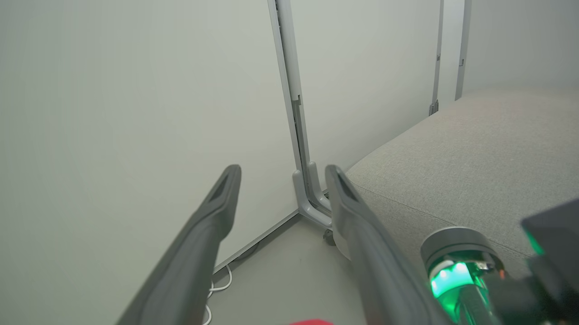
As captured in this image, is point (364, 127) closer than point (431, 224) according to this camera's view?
No

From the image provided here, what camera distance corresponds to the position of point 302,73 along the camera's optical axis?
730mm

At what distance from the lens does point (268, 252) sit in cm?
79.8

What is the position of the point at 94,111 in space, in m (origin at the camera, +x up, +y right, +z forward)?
(0.088, -0.391, 0.428)

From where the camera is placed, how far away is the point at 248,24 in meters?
0.581

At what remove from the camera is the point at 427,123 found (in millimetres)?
705

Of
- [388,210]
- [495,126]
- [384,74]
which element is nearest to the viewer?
[388,210]

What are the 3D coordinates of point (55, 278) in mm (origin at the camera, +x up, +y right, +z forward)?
(-266, -504, 439)

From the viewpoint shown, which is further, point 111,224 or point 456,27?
point 456,27

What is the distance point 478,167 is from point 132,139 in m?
0.729

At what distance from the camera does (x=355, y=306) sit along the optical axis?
0.577 meters

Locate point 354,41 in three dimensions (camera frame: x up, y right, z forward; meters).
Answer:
(0.436, 0.248, 0.839)

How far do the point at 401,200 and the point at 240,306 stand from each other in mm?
546

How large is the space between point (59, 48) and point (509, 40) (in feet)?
5.434

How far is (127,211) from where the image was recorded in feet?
1.650

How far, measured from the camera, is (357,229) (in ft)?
0.224

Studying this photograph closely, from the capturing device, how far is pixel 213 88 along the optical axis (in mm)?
565

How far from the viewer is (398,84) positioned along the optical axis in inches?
43.71

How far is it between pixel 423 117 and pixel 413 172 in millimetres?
1112

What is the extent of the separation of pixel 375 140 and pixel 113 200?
1.050 meters

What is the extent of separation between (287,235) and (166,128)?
0.584m

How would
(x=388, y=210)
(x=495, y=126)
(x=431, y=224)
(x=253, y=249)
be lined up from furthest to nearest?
1. (x=253, y=249)
2. (x=495, y=126)
3. (x=388, y=210)
4. (x=431, y=224)

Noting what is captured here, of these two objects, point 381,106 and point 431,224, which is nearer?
point 431,224
